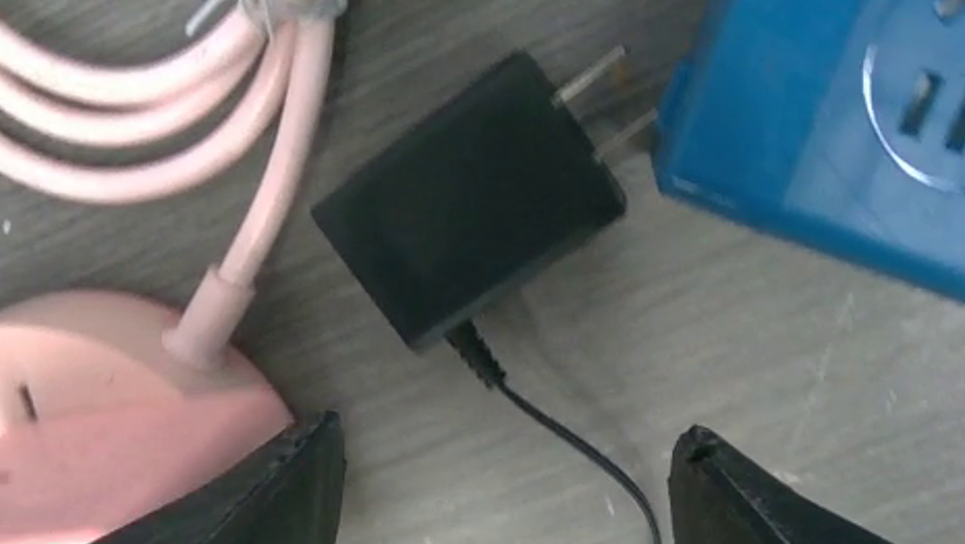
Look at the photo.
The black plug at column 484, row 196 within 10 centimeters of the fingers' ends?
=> yes
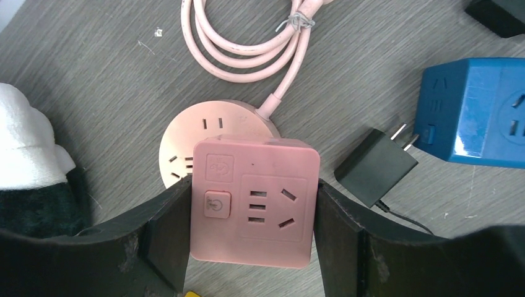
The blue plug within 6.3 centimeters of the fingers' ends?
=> no
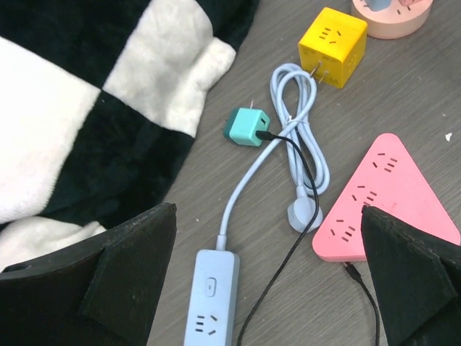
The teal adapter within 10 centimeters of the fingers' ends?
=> no
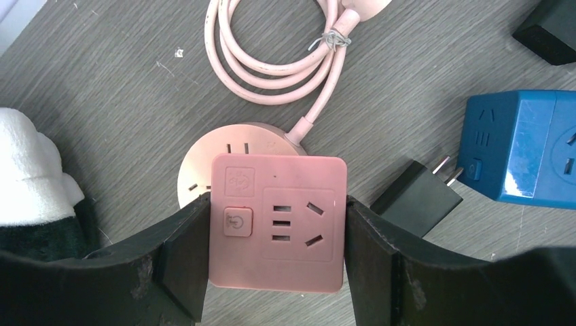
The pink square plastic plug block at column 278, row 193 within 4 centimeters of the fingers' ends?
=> yes
